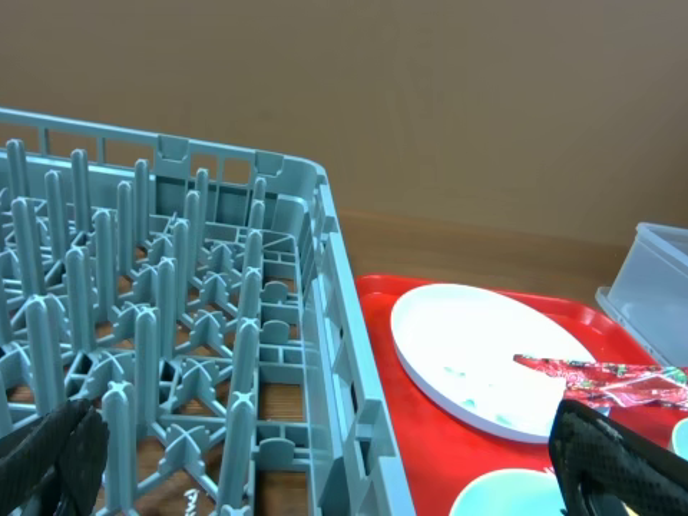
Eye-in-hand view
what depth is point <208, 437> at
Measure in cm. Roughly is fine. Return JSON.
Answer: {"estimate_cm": 26}
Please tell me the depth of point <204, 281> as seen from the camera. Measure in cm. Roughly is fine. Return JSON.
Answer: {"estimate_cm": 37}
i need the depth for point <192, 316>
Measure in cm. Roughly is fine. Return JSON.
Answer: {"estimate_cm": 36}
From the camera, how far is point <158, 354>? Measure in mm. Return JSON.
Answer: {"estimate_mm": 245}
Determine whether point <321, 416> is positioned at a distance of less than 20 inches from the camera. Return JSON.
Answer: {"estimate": true}
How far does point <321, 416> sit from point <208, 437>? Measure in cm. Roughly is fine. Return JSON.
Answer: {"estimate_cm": 7}
